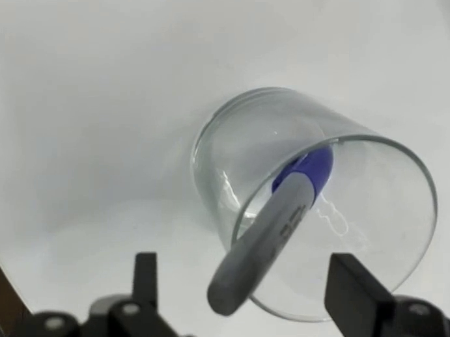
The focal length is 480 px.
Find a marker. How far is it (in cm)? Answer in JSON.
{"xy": [303, 177], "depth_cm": 21.5}
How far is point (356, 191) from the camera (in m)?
0.281
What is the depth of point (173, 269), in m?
0.292
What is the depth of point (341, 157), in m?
0.269
